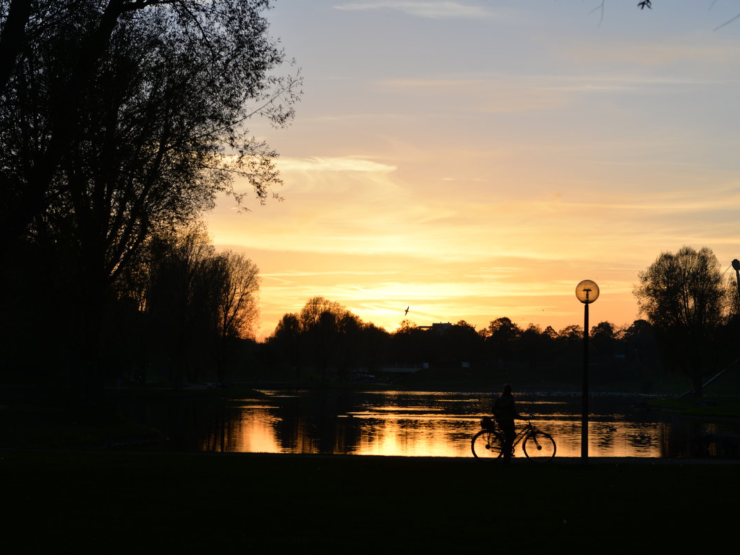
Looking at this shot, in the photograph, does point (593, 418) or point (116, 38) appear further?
point (593, 418)

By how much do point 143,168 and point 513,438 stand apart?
1063 cm

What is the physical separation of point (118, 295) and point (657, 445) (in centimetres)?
2416

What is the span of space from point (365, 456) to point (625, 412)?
48439 millimetres

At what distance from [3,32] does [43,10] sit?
1.75m

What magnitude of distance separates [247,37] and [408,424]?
2976 centimetres

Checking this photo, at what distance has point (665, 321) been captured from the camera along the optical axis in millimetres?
72880

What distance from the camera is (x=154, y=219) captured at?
76.1 ft

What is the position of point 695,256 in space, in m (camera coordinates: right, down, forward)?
(30.84, -1.97, 74.77)

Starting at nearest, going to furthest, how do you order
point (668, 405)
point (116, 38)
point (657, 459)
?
1. point (116, 38)
2. point (657, 459)
3. point (668, 405)

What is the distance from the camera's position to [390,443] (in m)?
31.7

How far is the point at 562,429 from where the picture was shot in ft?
135

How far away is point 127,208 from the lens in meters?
28.7

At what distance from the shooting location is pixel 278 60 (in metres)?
18.5

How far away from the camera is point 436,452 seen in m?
28.0

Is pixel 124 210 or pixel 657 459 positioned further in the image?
pixel 124 210

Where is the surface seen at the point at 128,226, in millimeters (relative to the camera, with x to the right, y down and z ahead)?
(-8564, -1817, 27487)

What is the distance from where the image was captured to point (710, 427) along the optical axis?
46113mm

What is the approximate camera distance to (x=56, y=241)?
21.4 metres

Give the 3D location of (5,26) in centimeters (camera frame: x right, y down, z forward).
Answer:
(-652, -448, 1380)

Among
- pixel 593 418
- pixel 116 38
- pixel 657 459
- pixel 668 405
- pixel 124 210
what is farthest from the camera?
pixel 668 405

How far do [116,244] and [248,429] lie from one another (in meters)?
11.6
